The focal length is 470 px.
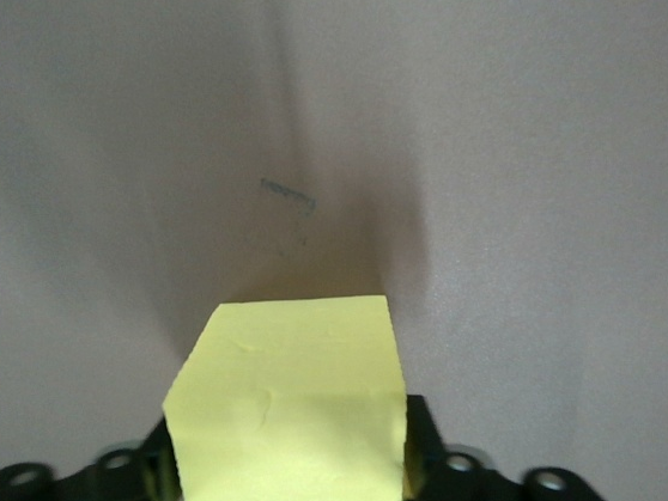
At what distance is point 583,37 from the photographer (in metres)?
0.142

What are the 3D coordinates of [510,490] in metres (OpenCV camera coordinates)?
(0.042, 0.057, 0.109)

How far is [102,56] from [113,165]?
0.112 feet

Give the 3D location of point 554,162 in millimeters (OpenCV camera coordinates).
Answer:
(73, -29, 153)

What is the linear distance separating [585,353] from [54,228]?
200 mm

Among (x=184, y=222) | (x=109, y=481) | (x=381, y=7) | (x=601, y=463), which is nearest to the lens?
(x=109, y=481)

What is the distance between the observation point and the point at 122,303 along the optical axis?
17.1 centimetres

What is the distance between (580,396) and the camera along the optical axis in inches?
7.08

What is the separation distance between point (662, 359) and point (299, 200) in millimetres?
148

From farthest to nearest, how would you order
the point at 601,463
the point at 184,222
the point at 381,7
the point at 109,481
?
the point at 601,463 > the point at 184,222 > the point at 381,7 > the point at 109,481

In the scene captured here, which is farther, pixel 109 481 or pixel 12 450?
pixel 12 450

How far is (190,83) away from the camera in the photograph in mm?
147

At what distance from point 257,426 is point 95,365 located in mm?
98

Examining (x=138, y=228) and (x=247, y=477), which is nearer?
(x=247, y=477)

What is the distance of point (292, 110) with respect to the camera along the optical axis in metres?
0.150

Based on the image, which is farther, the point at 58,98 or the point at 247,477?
the point at 58,98

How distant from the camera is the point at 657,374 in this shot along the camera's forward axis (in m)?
0.176

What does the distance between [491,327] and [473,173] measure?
0.058 meters

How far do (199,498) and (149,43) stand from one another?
0.134m

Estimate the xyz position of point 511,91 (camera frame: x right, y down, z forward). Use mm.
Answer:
(56, -50, 147)

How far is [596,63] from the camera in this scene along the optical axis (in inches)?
5.66

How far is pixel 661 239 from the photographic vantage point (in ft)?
0.527

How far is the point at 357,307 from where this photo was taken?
0.160 metres
